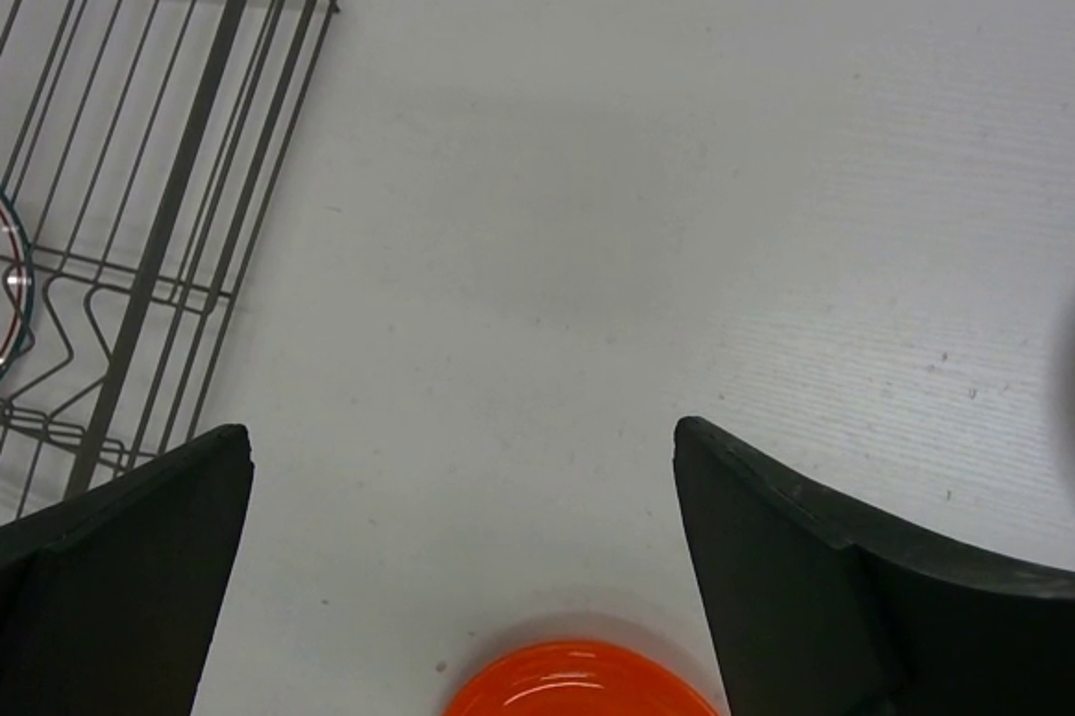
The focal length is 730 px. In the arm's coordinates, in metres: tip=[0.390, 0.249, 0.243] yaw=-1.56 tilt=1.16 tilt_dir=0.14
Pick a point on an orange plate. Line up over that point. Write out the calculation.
Orange plate: pixel (563, 711)
Where the gripper would land: (611, 494)
Error right in the image ≈ -0.026 m
Error up in the image ≈ -0.096 m
Image right, in the arm's axes = (cos(yaw), sin(yaw)) = (cos(-1.56), sin(-1.56)) = (0.011, -1.000)
Image up, in the arm's axes = (-sin(yaw), cos(yaw)) = (1.000, 0.011)
Move = error right × image right + error up × image up = -0.026 × (0.011, -1.000) + (-0.096) × (1.000, 0.011) = (-0.096, 0.025) m
Target = tip + move = (0.390, 0.249) + (-0.096, 0.025) = (0.294, 0.274) m
Length of the move = √((-0.096)² + 0.025²) = 0.099 m
Lined up to begin with (within 0.02 m)? 0.099 ≥ 0.02, so no
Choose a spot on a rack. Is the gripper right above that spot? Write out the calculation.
Rack: pixel (132, 95)
Where the gripper would land: (611, 494)
Error right in the image ≈ -0.298 m
Error up in the image ≈ 0.266 m
Image right, in the arm's axes = (cos(yaw), sin(yaw)) = (cos(-1.56), sin(-1.56)) = (0.011, -1.000)
Image up, in the arm's axes = (-sin(yaw), cos(yaw)) = (1.000, 0.011)
Move = error right × image right + error up × image up = -0.298 × (0.011, -1.000) + 0.266 × (1.000, 0.011) = (0.263, 0.301) m
Target = tip + move = (0.390, 0.249) + (0.263, 0.301) = (0.653, 0.550) m
Length of the move = √(0.263² + 0.301²) = 0.400 m
Lined up (within 0.02 m)? 0.400 ≥ 0.02, so no
